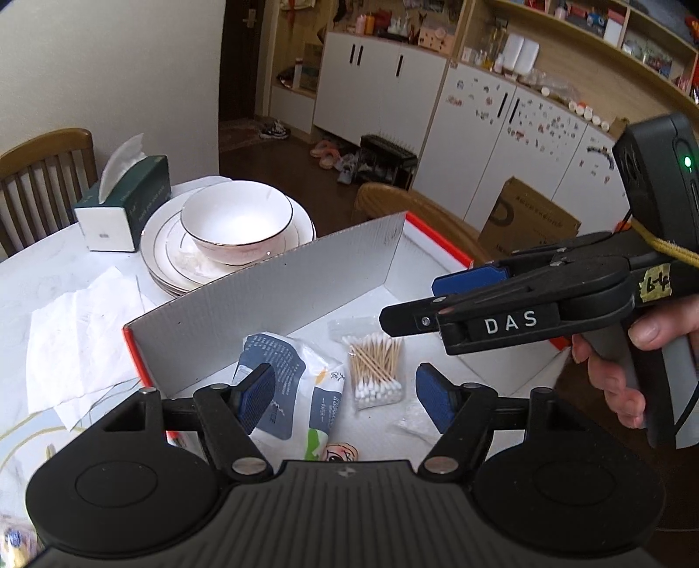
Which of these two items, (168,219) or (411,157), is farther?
(411,157)

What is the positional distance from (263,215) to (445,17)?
214.4cm

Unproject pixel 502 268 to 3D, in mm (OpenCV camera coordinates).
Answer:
(104, -16, 200)

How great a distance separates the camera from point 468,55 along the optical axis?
4.518 feet

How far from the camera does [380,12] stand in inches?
68.12

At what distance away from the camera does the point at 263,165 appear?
83.82 inches

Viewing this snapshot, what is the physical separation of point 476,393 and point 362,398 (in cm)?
18.6

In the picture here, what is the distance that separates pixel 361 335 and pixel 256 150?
2.367 m

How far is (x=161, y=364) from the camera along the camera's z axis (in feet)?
0.719

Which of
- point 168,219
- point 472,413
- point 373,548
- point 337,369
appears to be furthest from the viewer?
point 168,219

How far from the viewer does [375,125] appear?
1.955 meters

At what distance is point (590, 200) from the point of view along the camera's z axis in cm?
122.9

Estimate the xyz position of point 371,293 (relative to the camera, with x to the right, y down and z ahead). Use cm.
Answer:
(3.0, 0.2, 38.3)

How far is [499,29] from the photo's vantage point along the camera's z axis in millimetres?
1293

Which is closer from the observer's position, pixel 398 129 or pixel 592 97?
pixel 592 97

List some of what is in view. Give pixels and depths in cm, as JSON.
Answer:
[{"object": "green tissue box", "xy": [127, 206], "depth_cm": 32.0}, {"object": "bowl", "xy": [236, 219], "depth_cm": 34.0}, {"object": "white cardboard box", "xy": [271, 284], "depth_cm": 25.8}, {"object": "blue-and-white tissue pack", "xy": [297, 385], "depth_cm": 25.3}]

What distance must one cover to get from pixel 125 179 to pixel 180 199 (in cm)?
8.8

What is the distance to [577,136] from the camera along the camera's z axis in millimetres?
1144
